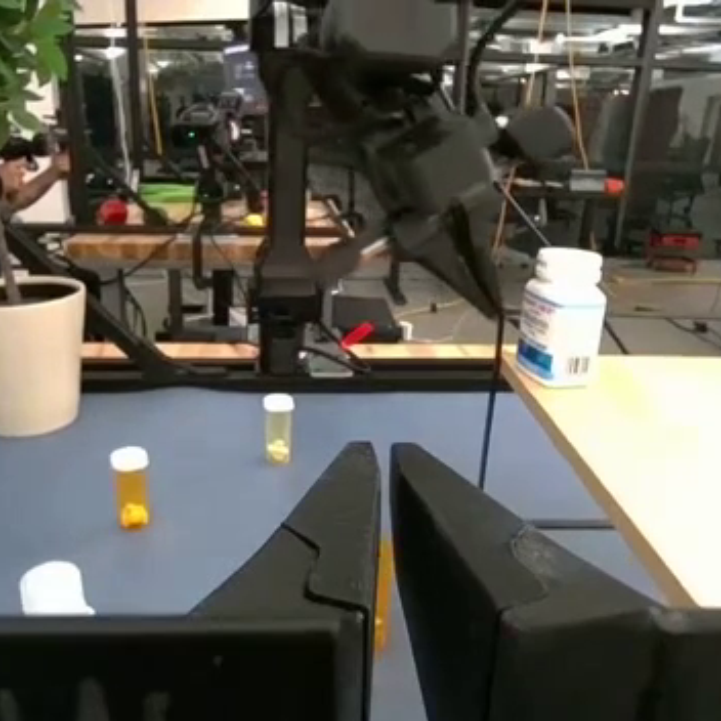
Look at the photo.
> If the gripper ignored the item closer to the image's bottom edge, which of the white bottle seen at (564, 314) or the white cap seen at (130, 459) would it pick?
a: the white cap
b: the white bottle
b: the white bottle
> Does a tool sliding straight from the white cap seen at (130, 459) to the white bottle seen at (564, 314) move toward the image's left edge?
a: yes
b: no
b: no
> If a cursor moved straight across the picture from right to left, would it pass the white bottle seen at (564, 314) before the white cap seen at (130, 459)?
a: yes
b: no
a: yes
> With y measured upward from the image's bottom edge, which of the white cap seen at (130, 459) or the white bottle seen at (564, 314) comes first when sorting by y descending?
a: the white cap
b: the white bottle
b: the white bottle
